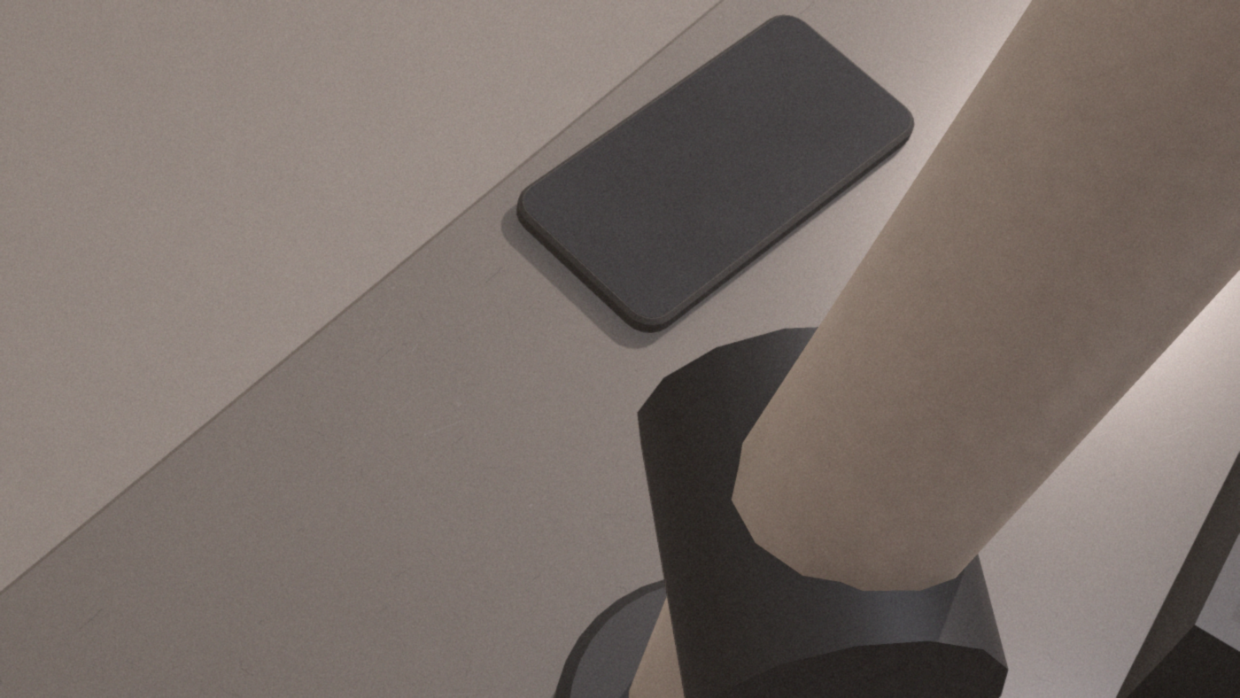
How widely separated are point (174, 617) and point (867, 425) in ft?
0.93

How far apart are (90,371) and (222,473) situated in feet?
3.11

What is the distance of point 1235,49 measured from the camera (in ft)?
0.99

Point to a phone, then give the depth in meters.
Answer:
(714, 172), 0.721 meters

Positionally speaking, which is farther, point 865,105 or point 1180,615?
point 865,105

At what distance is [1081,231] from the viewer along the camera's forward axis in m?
0.34

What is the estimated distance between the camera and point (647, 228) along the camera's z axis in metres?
0.70

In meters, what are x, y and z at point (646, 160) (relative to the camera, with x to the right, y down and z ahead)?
(0.009, -0.067, 0.719)

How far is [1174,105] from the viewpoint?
313mm

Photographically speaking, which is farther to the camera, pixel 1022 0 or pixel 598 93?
pixel 598 93

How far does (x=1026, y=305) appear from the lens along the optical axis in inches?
14.08

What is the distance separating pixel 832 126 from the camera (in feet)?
2.43

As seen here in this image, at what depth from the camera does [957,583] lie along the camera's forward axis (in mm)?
454

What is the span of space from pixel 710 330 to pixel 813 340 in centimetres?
26.8

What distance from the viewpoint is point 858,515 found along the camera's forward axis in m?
0.42

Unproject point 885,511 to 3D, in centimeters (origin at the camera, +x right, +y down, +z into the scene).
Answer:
(5.5, 3.4, 41.8)

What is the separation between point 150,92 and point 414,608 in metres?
1.16
